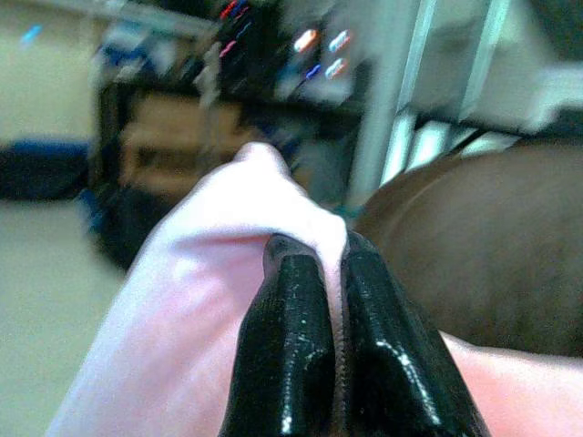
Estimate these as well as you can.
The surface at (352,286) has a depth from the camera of 68 mm.
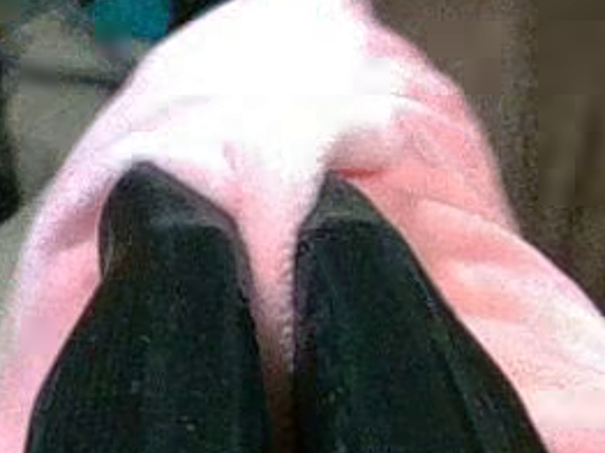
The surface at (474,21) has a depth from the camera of 631 mm.
